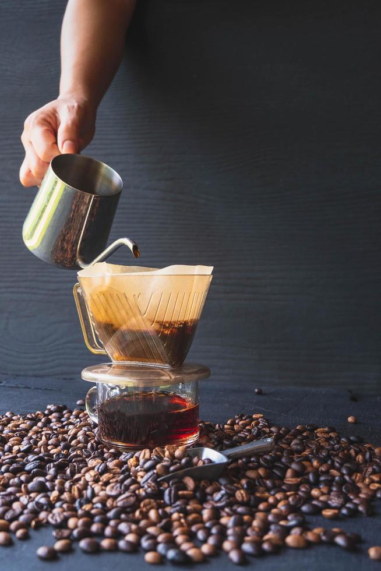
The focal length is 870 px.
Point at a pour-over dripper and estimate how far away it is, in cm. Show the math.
Position in the image: (141, 311)
Endpoints: (78, 312), (202, 309)
Size in the image = √((202 - 78)² + (312 - 309)²) = 124 px
Actual size ≈ 10.8 cm
Distance = focal length × actual size / size in the image = 870 × 10.8 / 124 = 75.8 cm
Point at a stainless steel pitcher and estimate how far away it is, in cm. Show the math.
Position in the image: (75, 214)
Endpoints: (62, 267), (88, 157)
Size in the image = √((88 - 62)² + (267 - 157)²) = 113 px
Actual size ≈ 10.6 cm
Distance = focal length × actual size / size in the image = 870 × 10.6 / 113 = 81.6 cm
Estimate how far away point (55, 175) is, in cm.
79.6
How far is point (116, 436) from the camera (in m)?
0.764
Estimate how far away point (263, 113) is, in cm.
109.6
